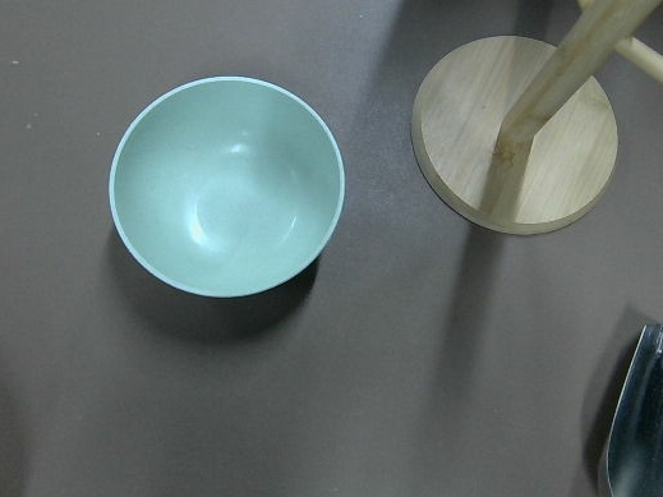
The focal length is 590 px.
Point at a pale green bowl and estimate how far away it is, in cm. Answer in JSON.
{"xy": [226, 180], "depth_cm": 39.0}
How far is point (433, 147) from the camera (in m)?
0.408
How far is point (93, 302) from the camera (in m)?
0.371
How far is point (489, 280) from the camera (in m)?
0.398
